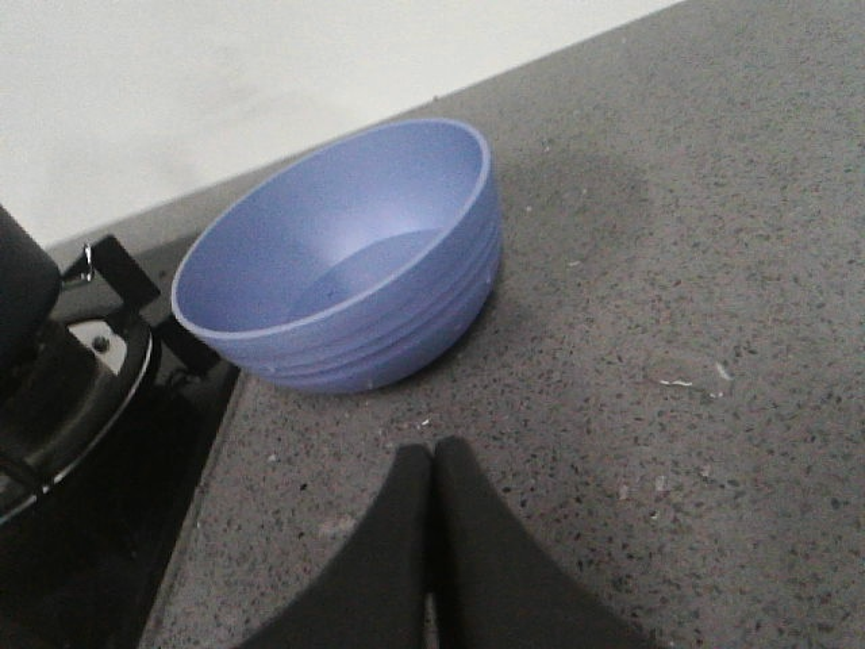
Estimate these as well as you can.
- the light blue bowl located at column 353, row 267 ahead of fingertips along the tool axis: 0.237 meters
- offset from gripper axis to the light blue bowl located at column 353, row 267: Left 0.042 meters / down 0.030 meters
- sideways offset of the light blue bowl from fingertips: Left 0.042 meters
